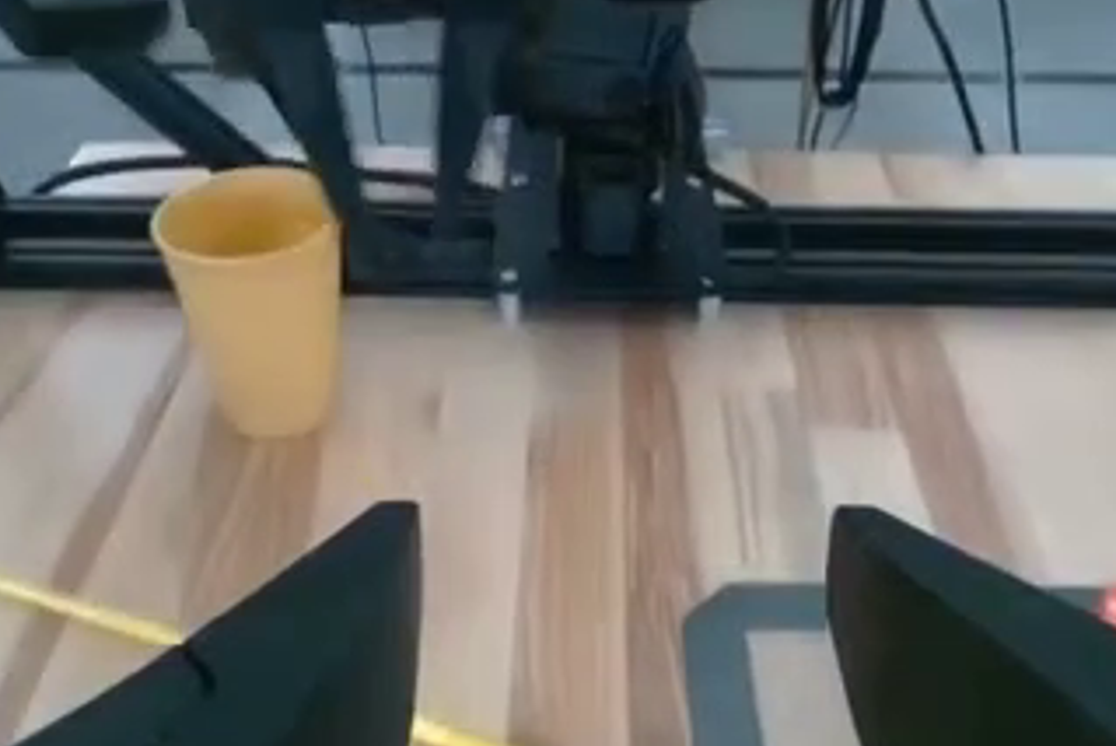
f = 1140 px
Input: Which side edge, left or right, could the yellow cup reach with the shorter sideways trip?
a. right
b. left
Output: b
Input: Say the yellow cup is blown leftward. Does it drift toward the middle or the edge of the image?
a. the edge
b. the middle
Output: a
